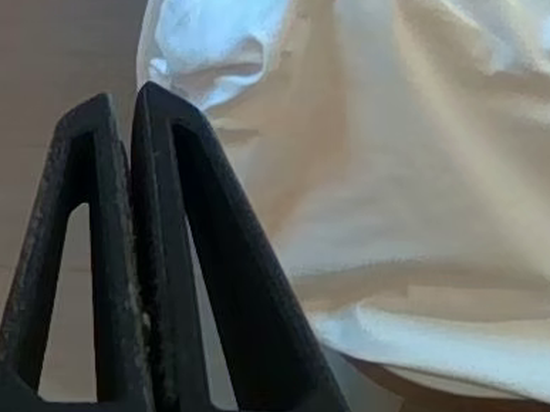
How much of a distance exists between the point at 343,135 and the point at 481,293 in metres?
0.12

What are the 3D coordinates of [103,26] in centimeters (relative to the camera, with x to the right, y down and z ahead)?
(-22.8, -24.1, 121.9)

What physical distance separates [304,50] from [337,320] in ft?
0.56

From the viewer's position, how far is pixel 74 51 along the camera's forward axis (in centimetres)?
118.0

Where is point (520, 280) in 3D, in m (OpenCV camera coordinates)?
(0.120, 0.037, 0.520)

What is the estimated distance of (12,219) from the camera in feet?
3.26

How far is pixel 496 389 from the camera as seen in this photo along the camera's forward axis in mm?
543

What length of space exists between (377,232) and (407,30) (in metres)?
0.11

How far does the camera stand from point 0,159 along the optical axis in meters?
1.03

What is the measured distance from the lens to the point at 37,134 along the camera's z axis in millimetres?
1079

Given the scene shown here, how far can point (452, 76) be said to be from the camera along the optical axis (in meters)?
0.45

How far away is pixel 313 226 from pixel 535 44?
0.14 metres

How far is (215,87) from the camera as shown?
1.514ft

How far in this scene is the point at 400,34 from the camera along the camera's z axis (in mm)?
436

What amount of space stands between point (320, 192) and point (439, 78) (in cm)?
8.1

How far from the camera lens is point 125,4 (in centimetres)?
126.2

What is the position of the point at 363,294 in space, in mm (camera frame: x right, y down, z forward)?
(44, 47, 529)
